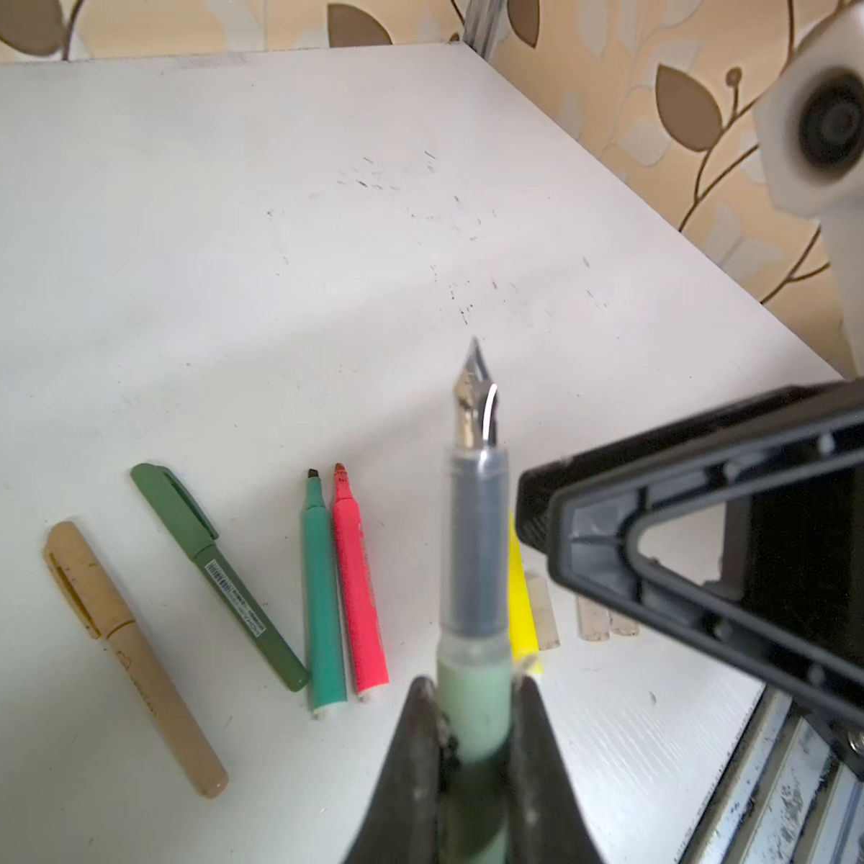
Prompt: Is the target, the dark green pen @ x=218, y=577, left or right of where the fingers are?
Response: Left.

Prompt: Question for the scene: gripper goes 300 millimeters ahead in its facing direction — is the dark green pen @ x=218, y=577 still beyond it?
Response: No

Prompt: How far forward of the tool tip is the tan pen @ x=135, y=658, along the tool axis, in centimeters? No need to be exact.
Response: Roughly 9 centimeters.

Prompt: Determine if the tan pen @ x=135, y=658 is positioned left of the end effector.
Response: Yes

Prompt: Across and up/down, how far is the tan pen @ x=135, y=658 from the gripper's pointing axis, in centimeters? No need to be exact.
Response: Left 15 centimeters, down 9 centimeters.

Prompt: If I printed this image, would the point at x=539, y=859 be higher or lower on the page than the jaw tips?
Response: Lower.

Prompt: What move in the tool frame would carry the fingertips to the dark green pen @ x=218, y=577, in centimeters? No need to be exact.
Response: Left 12 centimeters, down 8 centimeters, forward 12 centimeters.

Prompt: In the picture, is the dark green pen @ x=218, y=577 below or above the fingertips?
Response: Above.

